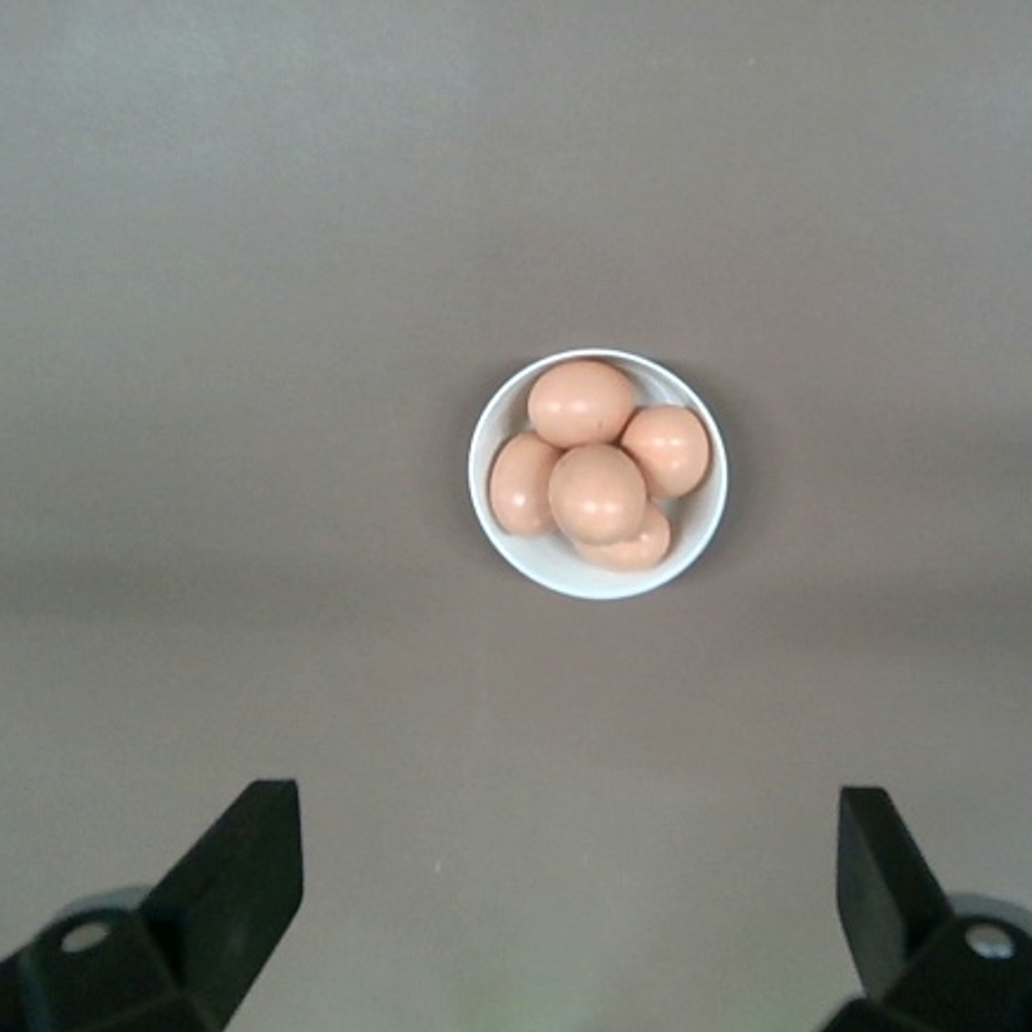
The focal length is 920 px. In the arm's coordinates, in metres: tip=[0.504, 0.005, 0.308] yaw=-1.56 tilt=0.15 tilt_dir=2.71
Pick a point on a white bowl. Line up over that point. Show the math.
White bowl: pixel (550, 562)
Where the gripper would land: (643, 462)
Offset right in the picture: about -0.046 m
Offset up in the picture: about -0.052 m
Picture right, in the arm's axes = (cos(yaw), sin(yaw)) = (cos(-1.56), sin(-1.56)) = (0.011, -1.000)
Picture up, in the arm's axes = (-sin(yaw), cos(yaw)) = (1.000, 0.011)
Move = offset right * picture right + offset up * picture up = -0.046 * (0.011, -1.000) + (-0.052) * (1.000, 0.011) = (-0.053, 0.045) m
Target = tip + move = (0.504, 0.005) + (-0.053, 0.045) = (0.451, 0.050) m
Distance to move = sqrt((-0.053)^2 + 0.045^2) = 0.070 m
Lined up before moving (within 0.02 m)? 0.070 >= 0.02, so no
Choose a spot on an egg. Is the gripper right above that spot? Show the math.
Egg: pixel (597, 493)
Where the gripper would land: (643, 462)
Offset right in the picture: about -0.019 m
Offset up in the picture: about -0.008 m
Picture right, in the arm's axes = (cos(yaw), sin(yaw)) = (cos(-1.56), sin(-1.56)) = (0.011, -1.000)
Picture up, in the arm's axes = (-sin(yaw), cos(yaw)) = (1.000, 0.011)
Move = offset right * picture right + offset up * picture up = -0.019 * (0.011, -1.000) + (-0.008) * (1.000, 0.011) = (-0.008, 0.019) m
Target = tip + move = (0.504, 0.005) + (-0.008, 0.019) = (0.496, 0.024) m
Distance to move = sqrt((-0.008)^2 + 0.019^2) = 0.021 m
Lined up (within 0.02 m)? 0.021 >= 0.02, so no
